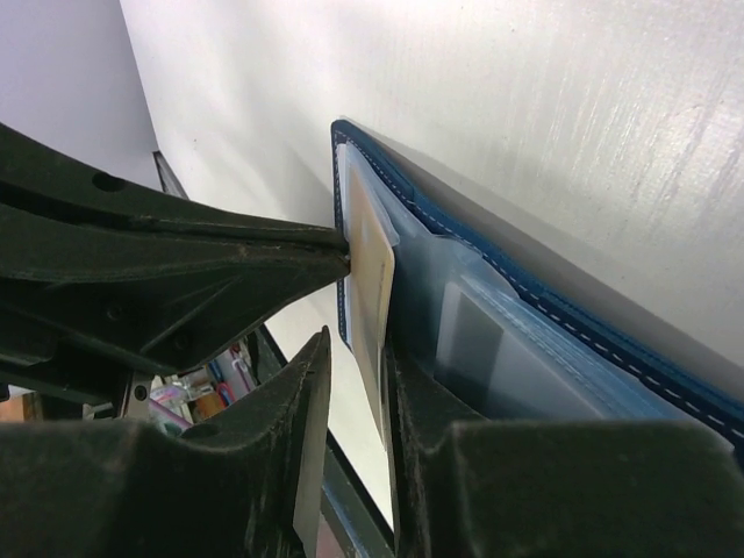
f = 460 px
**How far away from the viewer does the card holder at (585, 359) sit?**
84mm

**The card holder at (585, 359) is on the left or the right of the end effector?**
Right

